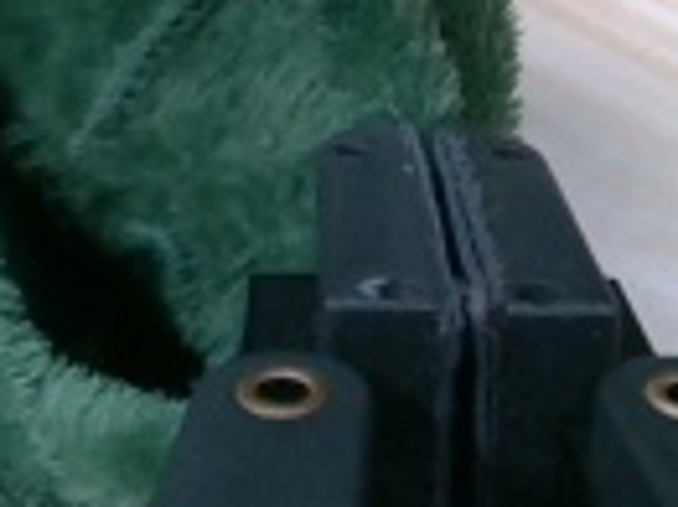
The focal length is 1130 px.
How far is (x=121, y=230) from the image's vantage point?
0.138m

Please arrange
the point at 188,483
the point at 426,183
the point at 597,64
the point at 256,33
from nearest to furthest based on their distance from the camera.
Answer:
1. the point at 188,483
2. the point at 426,183
3. the point at 256,33
4. the point at 597,64

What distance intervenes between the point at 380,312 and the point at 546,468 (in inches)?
0.61

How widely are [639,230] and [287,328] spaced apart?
0.501 ft

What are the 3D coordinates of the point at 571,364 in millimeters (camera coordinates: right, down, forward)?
(15, 7, 76)

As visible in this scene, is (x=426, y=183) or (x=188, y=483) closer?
(x=188, y=483)

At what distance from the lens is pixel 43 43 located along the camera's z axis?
0.140m

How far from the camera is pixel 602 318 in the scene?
7.5 cm

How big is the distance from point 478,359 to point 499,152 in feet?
0.091

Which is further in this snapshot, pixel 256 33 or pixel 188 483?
pixel 256 33

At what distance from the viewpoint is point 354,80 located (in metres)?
0.115

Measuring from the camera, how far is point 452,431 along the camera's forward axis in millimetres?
80

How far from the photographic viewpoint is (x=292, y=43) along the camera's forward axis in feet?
0.377

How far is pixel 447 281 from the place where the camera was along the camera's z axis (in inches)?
3.19

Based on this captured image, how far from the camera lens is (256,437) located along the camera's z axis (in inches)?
2.64

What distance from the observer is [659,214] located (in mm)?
226

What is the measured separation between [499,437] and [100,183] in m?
0.075

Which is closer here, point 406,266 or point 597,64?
point 406,266

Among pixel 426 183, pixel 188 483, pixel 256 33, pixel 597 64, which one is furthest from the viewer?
pixel 597 64

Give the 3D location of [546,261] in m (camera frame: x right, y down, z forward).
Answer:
(0.015, 0.000, 0.081)

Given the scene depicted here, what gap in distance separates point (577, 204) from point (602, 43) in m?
0.046

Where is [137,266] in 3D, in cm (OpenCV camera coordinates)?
(-2.5, 0.1, 13.8)
